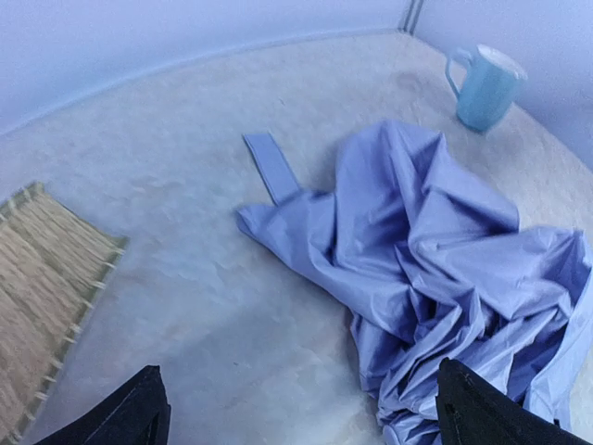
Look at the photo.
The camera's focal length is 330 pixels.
Input: In this image, is the light blue mug less than 100cm from the tips of the fingers? Answer yes or no.
Output: Yes.
Input: How much does the wrist need to advance for the fingertips to be even with the strap?
Output: 23.5cm.
Input: Is the gripper lined up with the strap to within 4cm? Answer yes or no.
Output: Yes.
